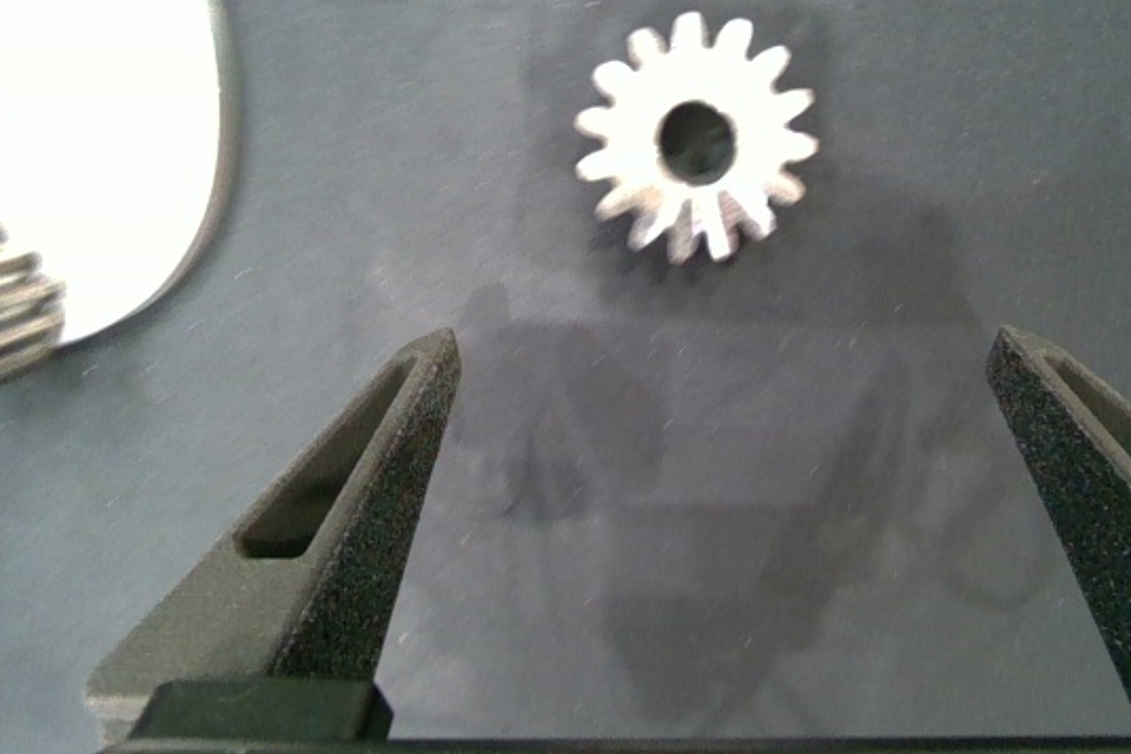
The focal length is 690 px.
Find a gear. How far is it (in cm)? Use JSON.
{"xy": [697, 155], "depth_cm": 13.2}
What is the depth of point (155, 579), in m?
0.199
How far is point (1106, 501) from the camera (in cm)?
9.0
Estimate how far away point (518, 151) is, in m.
0.147
